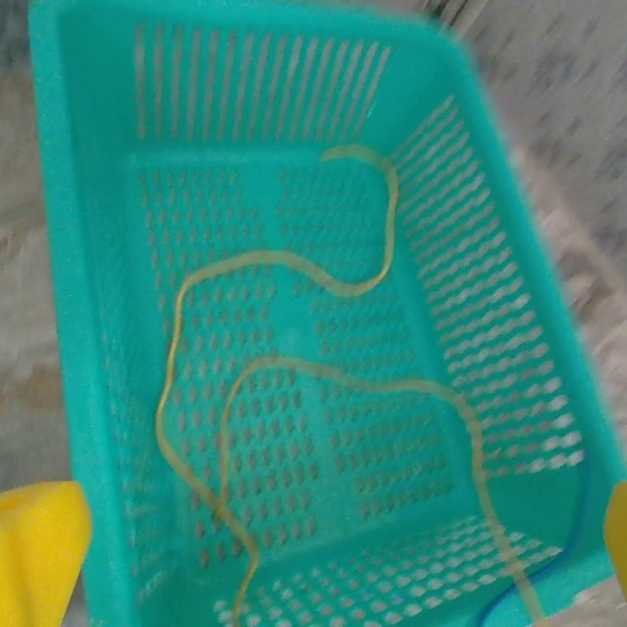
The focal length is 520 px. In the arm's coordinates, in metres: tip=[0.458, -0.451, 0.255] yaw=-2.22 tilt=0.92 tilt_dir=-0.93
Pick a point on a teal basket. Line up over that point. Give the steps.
Teal basket: at (190, 112)
Where the gripper would land: (207, 535)
Gap right in the image ≈ -0.043 m
Gap up in the image ≈ 0.256 m
Image right, in the arm's axes = (cos(yaw), sin(yaw)) = (cos(-2.22), sin(-2.22)) = (-0.605, -0.797)
Image up, in the arm's axes = (-sin(yaw), cos(yaw)) = (0.797, -0.605)
Move = gap right × image right + gap up × image up = -0.043 × (-0.605, -0.797) + 0.256 × (0.797, -0.605) = (0.230, -0.121) m
Goal = tip + move = (0.458, -0.451) + (0.230, -0.121) = (0.688, -0.572) m
Distance to move = √(0.230² + (-0.121)²) = 0.260 m
Lined up before moving (within 0.02 m)? 0.260 ≥ 0.02, so no
